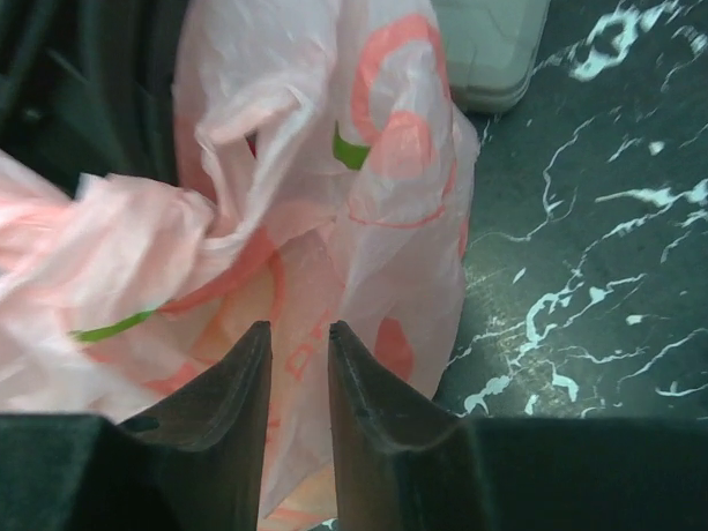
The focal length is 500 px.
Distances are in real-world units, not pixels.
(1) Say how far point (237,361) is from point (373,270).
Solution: My estimate is 7.1 cm.
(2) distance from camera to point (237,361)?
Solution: Its depth is about 10.7 cm.
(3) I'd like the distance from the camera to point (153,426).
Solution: Somewhere near 7.1 cm.
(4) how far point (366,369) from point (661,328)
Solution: Around 22.4 cm, point to point.
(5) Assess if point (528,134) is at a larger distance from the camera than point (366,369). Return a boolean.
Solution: true
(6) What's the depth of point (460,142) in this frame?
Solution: Around 18.6 cm.
